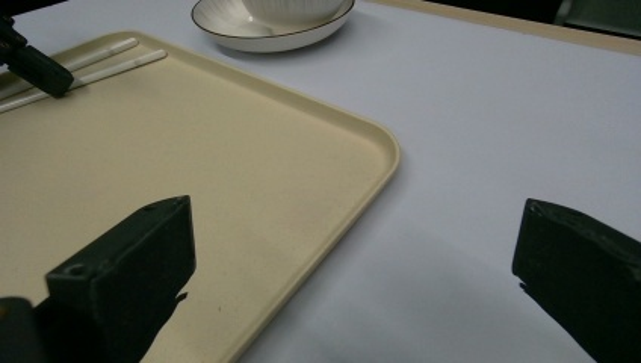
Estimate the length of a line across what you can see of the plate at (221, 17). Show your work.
True size ≈ 15.1 cm
Edge pixels: (198, 26), (340, 26)
Apparent size = 340 - 198 = 142 px
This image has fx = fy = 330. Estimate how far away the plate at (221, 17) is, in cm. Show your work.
Depth = focal length × true size / apparent size = 330 × 15.1 / 142 = 35.1 cm
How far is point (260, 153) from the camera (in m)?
0.24
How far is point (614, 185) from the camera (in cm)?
20.4
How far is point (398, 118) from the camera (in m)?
0.26
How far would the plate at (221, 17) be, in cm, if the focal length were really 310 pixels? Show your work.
Depth = focal length × true size / apparent size = 310 × 15.1 / 142 = 33.0 cm
